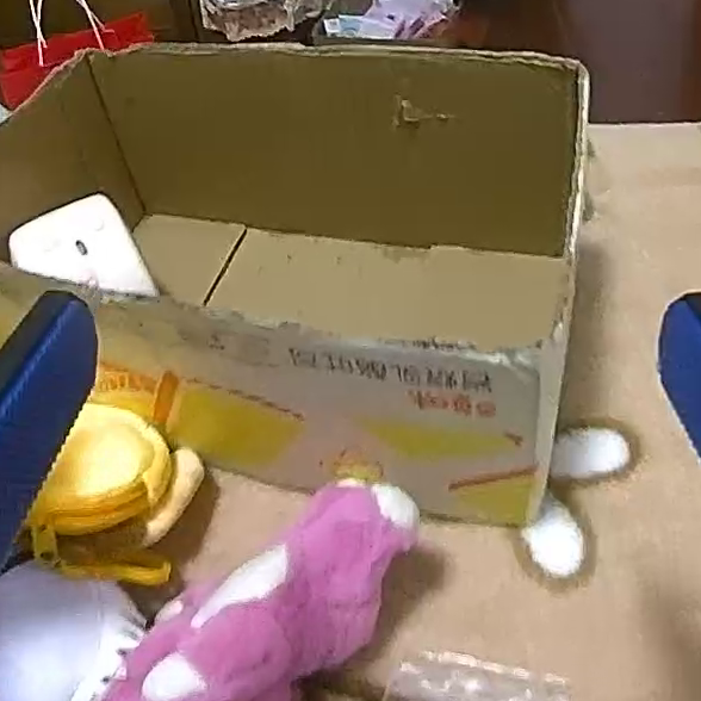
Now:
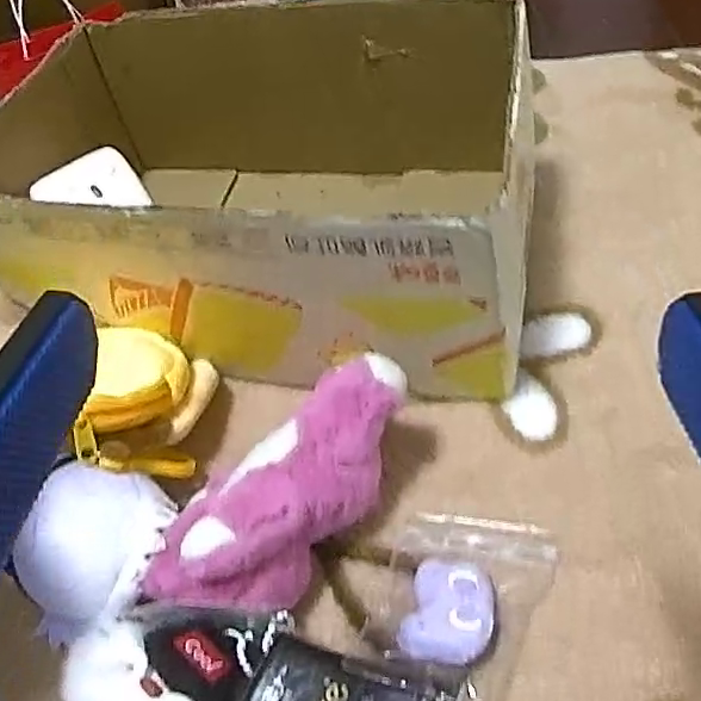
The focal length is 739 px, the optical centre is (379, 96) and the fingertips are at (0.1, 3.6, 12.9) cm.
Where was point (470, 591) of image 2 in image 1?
out of view
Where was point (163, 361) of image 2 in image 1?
[142, 455]
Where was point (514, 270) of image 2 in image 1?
[556, 395]
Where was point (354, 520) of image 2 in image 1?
[344, 659]
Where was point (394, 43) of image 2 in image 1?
[433, 106]
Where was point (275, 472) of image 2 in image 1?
[259, 611]
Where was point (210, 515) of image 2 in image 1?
[180, 653]
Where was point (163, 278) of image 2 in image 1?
[147, 366]
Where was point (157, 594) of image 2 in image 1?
out of view
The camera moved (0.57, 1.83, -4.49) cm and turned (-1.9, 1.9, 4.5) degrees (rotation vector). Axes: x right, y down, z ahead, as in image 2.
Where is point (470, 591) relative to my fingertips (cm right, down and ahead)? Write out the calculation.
Same point in image 1: out of view, so can't triangulate
Depth ≈ 20.0 cm
Right of the camera ≈ 3.0 cm
Down from the camera ≈ 16.2 cm
From the fingertips = (right, down, depth) − fingertips = (3.0, 16.2, 20.0) − (0.1, 3.6, 12.9) = (2.9, 12.6, 7.1) cm
Would the fingertips close on that exact spot? no
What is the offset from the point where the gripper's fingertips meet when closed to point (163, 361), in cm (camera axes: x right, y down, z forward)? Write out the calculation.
Same point in image 1: (142, 455)
Lens distortion: too large to triangulate
Depth ≈ 27.1 cm
Right of the camera ≈ -8.6 cm
Down from the camera ≈ 10.6 cm
From the fingertips = (right, down, depth) − fingertips = (-8.6, 10.6, 27.1) − (0.1, 3.6, 12.9) = (-8.7, 7.0, 14.2) cm
Would the fingertips close on that exact spot? no
